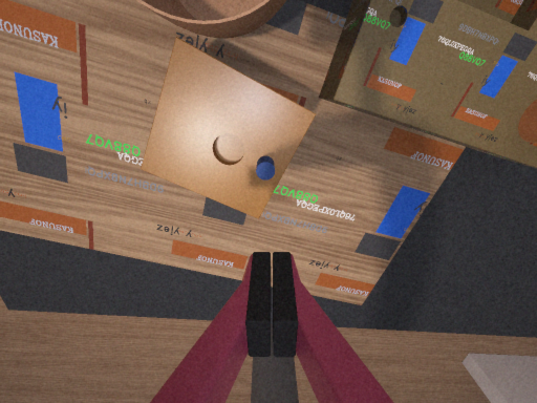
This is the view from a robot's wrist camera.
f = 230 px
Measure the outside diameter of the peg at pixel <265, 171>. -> roughly 1.2 centimetres
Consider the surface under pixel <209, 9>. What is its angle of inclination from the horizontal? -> roughly 0°
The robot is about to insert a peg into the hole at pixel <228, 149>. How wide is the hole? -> roughly 2.2 centimetres
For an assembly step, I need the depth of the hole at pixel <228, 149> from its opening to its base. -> roughly 0.7 centimetres
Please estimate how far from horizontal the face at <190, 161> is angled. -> roughly 0°
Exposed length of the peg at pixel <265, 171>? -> roughly 1.6 centimetres
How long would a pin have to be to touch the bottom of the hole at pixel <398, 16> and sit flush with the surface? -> roughly 0.7 centimetres
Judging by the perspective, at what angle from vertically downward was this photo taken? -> roughly 26°
